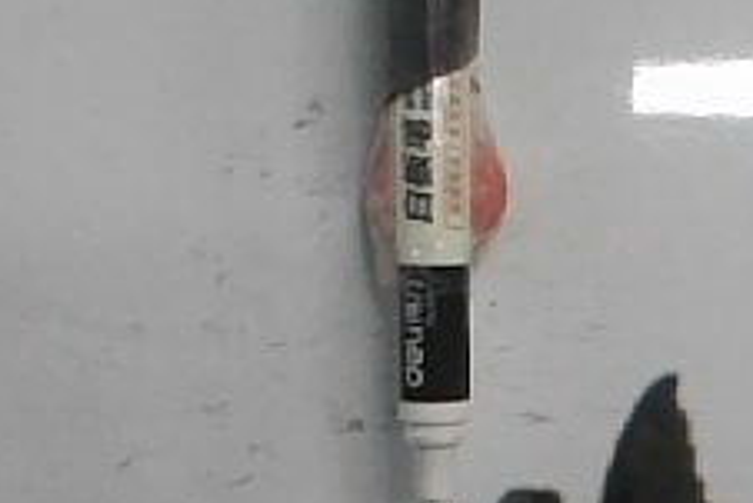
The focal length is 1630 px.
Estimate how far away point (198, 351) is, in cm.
34.7
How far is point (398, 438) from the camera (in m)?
0.35
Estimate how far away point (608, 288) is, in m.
0.35
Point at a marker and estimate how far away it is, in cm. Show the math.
Location: (431, 158)
Opposite edges: (368, 203), (504, 203)
Apparent span = 504 − 368 = 136 px
Physical span ≈ 2.8 cm
Depth = focal length × physical span ÷ apparent span = 1630 × 2.8 ÷ 136 = 33.6 cm
